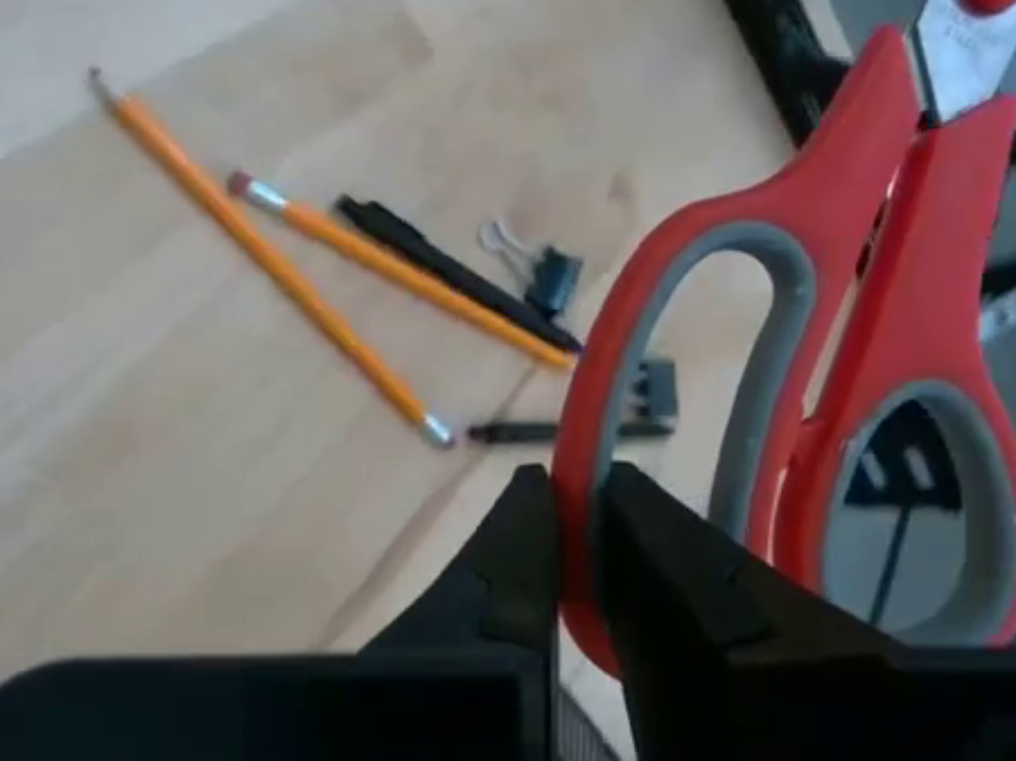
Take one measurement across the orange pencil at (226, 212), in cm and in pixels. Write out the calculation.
True size ≈ 19.0 cm
Edges: (91, 71), (450, 446)
Size in pixels = √((450 - 91)² + (446 - 71)²) = 519 px
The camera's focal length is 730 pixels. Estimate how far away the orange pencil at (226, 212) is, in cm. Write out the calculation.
Depth = focal length × true size / size in pixels = 730 × 19.0 / 519 = 26.7 cm
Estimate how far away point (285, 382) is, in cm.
27.3
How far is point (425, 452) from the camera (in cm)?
30.9
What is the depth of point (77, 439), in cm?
22.6
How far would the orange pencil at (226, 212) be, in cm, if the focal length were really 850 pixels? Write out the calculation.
Depth = focal length × true size / size in pixels = 850 × 19.0 / 519 = 31.1 cm
